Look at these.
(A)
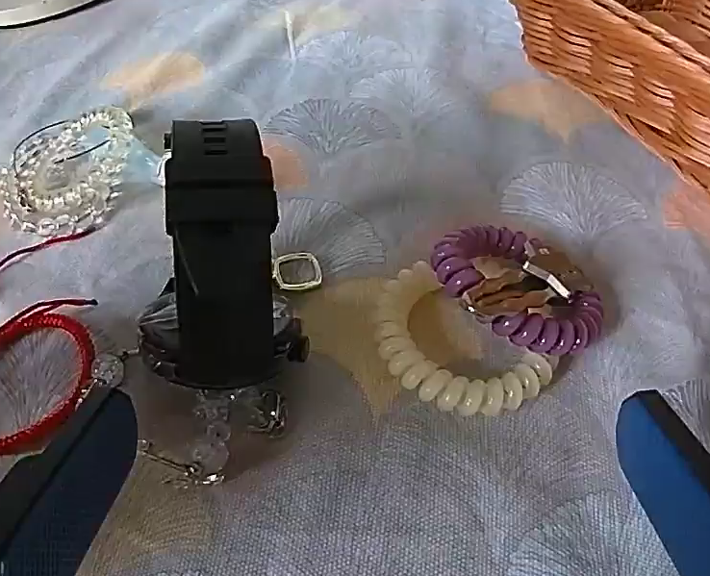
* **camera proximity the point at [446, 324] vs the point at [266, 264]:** The point at [266, 264].
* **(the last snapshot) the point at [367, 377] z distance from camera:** 17 cm.
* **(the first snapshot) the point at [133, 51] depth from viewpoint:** 29 cm.
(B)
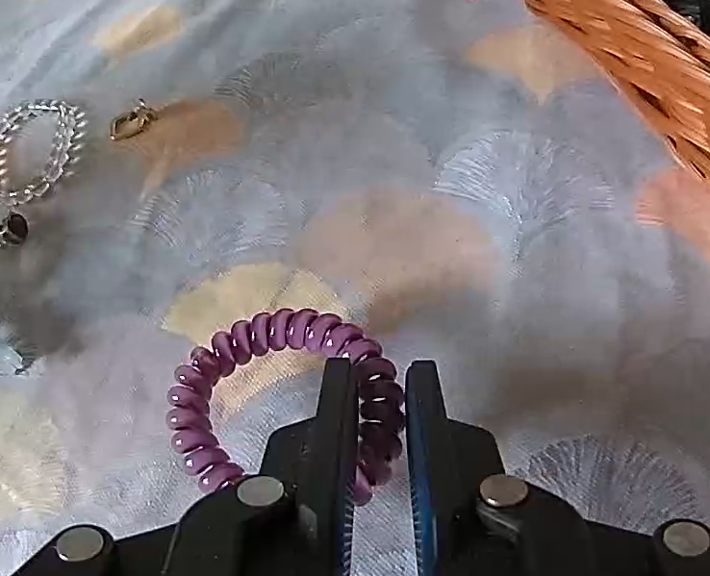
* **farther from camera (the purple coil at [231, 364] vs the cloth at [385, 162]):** The cloth.
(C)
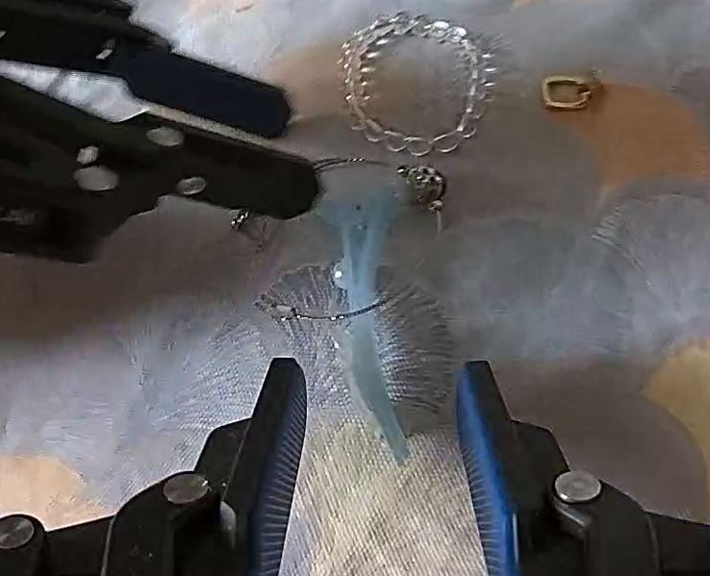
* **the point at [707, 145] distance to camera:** 16 cm.
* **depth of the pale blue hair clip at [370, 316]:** 15 cm.
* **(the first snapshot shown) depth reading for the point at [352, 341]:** 17 cm.
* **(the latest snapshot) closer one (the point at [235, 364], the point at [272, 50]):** The point at [235, 364].
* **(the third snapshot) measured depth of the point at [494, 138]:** 17 cm.
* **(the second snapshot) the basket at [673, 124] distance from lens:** 16 cm.
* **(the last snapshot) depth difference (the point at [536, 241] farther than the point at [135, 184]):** 4 cm.
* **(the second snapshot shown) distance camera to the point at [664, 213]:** 16 cm.
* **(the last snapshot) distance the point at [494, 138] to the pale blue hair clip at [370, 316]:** 7 cm.
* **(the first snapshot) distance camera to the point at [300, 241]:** 20 cm.
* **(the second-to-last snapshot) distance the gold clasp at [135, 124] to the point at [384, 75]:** 10 cm.
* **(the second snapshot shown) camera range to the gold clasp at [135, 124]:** 22 cm.
